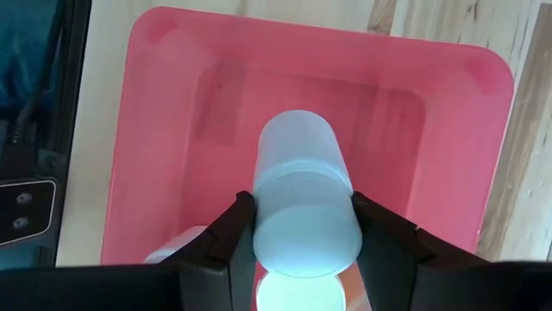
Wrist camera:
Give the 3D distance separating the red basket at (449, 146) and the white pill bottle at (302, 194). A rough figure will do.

15 cm

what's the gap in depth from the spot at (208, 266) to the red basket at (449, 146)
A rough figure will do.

14 cm

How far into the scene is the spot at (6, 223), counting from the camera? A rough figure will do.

19 cm

